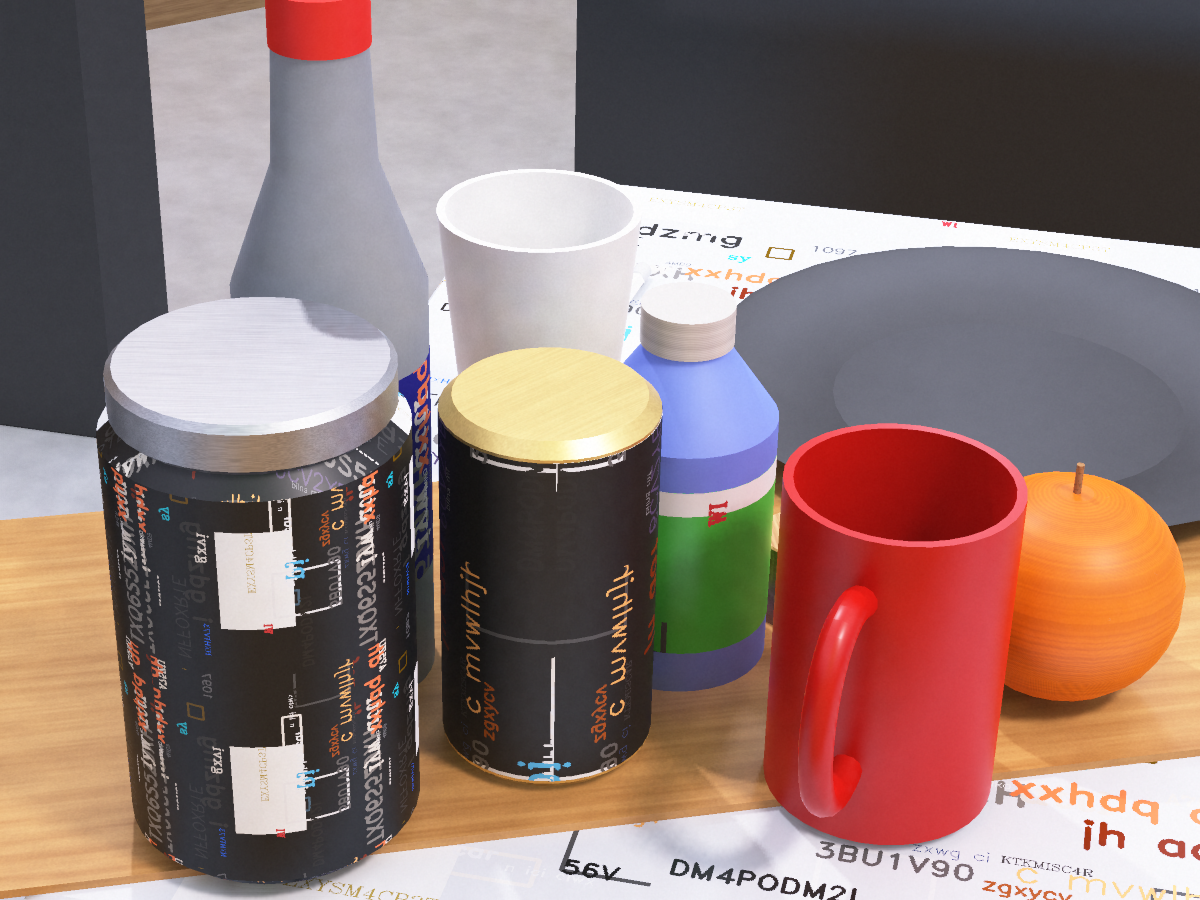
- Depth estimate for the plate near (992, 360), please. Measure in inches. Digits only.
= 38
- Q: distance between the mug near (891, 630) and the bottle near (707, 488) in inches? Digits only.
= 4
- How far back from the lens is the mug near (891, 630) in inches? Digits only.
= 26
- In this photo, does the surface at (366, 613) lie less than 10 in from the point the shot was taken from? Reply YES or NO.
= NO
- what's the real distance the jar near (263, 585) to the plate near (992, 360)
Measure in inches. Digits only.
= 17
